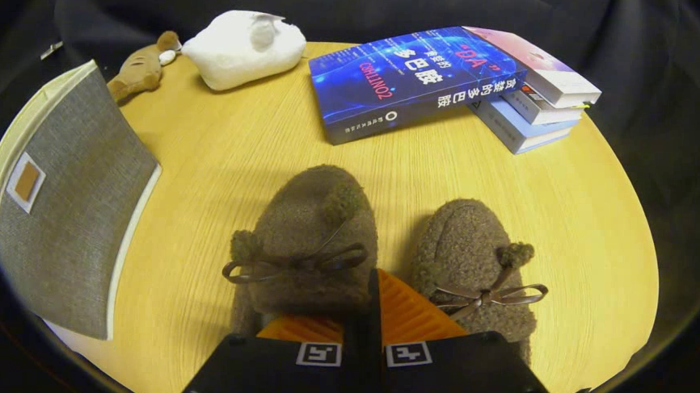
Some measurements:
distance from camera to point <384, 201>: 253 millimetres.
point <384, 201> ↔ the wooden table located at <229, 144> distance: 204 millimetres.
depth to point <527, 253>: 139 millimetres.
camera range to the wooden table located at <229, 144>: 299 millimetres.
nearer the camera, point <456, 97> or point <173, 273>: Point <173, 273>.
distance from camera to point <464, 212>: 176 millimetres.
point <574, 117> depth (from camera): 279 millimetres.
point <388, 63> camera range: 298 millimetres.
